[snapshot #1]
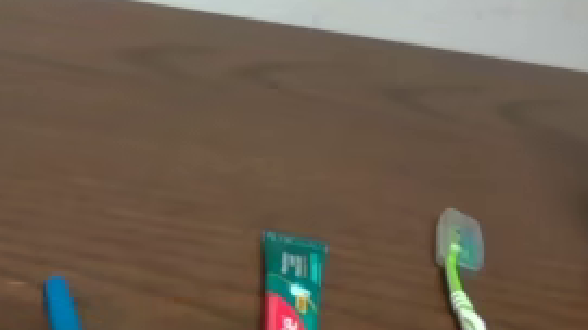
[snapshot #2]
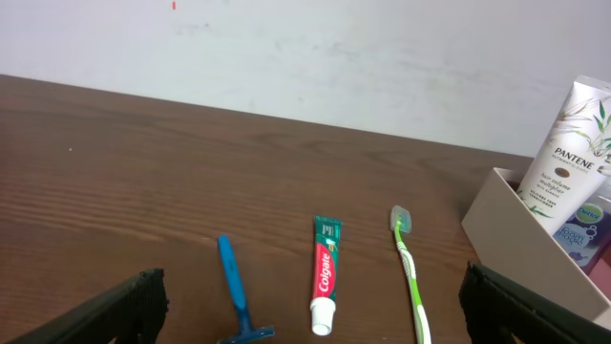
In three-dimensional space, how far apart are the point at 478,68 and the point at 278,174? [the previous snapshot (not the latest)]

Somewhere around 275 millimeters.

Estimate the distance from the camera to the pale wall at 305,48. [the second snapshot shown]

About 540 millimeters from the camera.

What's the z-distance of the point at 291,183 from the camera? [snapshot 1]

About 425 millimeters.

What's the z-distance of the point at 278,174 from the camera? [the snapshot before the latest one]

I'd estimate 431 millimeters.

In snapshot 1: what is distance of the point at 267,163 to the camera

I'd estimate 437 millimeters.

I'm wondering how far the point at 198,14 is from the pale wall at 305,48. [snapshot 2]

My estimate is 186 millimeters.

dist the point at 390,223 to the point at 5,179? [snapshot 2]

I'd say 446 millimeters.

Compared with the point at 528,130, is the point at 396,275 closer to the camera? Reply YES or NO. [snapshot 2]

YES

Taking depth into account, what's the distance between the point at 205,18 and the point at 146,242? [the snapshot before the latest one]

About 289 millimeters.

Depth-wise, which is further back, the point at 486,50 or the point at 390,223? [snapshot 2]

The point at 486,50, by depth.

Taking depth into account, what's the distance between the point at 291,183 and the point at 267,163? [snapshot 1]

That's roughly 22 millimeters.

